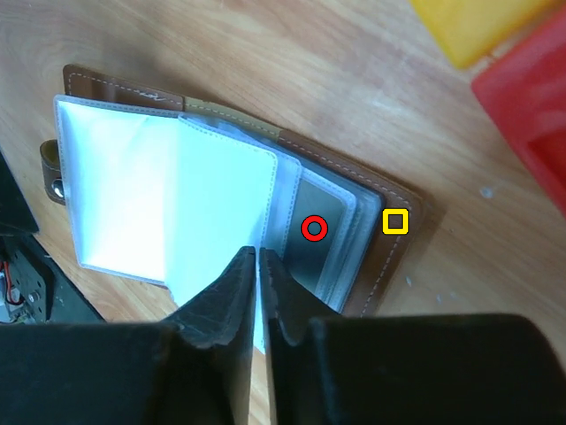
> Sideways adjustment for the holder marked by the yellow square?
Taken left-right from the claw, the holder marked by the yellow square is located 4.9 cm to the right.
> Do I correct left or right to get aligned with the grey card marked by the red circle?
To bring the tool in line with the grey card marked by the red circle, nudge it right.
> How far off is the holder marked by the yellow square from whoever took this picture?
The image puts the holder marked by the yellow square at a depth of 12.3 cm.
